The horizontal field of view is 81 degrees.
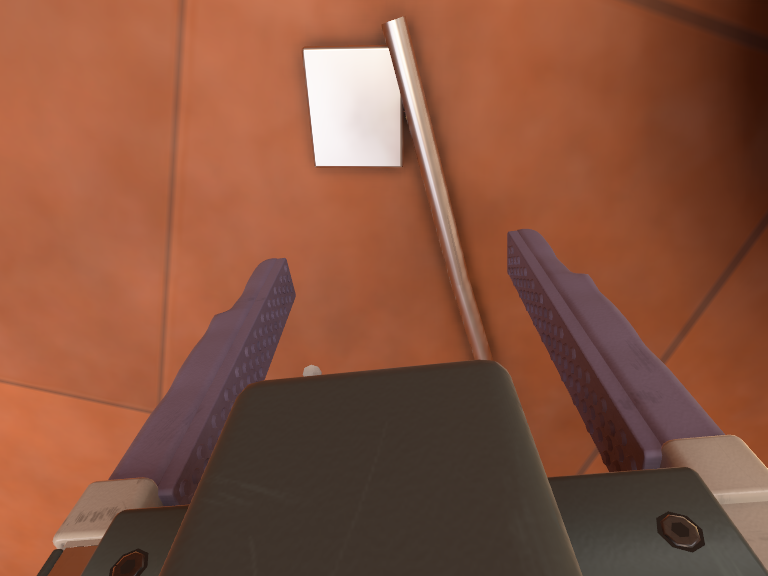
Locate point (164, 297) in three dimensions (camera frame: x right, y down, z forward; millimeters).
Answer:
(-145, 6, 295)

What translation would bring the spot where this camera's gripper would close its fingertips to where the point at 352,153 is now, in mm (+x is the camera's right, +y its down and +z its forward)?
(-22, -64, 74)

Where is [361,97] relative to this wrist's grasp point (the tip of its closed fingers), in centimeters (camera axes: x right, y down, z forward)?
(-1.6, -8.8, 5.8)

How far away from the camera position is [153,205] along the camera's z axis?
0.870 feet

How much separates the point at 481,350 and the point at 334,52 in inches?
7.71

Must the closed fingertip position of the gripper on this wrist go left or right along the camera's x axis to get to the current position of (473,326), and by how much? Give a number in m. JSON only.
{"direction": "right", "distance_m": 0.053}

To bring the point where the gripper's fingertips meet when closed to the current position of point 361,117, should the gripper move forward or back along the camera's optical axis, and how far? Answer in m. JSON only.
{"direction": "forward", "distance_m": 0.064}

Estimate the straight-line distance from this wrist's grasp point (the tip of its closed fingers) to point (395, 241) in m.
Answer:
0.11

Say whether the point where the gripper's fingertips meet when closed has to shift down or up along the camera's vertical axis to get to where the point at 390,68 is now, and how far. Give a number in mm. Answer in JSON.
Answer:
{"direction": "up", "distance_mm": 98}

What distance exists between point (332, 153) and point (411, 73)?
2.29 inches

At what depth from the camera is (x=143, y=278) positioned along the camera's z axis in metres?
0.29

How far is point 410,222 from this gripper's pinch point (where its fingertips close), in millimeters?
105

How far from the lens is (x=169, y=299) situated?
296 millimetres

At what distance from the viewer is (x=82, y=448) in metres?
0.36

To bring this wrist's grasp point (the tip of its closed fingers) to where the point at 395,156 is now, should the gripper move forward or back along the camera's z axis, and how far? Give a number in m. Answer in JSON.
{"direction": "forward", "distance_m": 0.073}

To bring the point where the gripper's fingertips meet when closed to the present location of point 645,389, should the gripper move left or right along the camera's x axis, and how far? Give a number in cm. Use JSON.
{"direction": "right", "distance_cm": 4.4}

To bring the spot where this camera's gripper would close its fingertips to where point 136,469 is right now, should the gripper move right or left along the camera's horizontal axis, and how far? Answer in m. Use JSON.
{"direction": "left", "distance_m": 0.052}

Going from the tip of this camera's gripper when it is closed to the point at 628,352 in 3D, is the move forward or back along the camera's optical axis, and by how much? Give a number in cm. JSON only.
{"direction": "back", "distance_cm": 7.3}

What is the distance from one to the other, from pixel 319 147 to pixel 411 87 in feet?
0.19

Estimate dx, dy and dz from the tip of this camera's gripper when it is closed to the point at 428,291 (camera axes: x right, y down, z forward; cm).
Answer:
(2.4, 1.1, 12.2)
